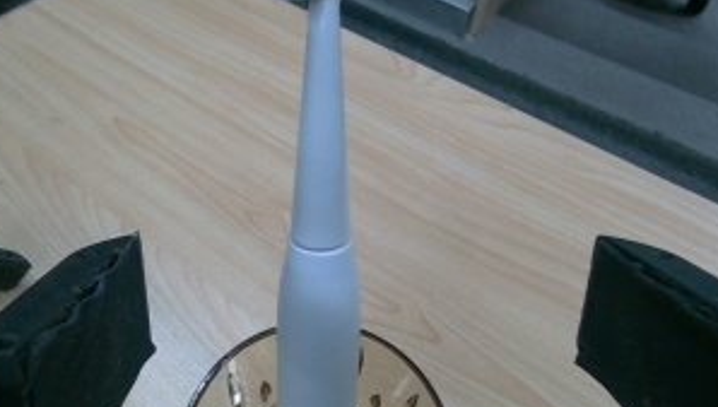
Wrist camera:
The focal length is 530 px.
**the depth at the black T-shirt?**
I can't see the black T-shirt here.

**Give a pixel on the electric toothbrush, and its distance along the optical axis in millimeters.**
(321, 299), 129 mm

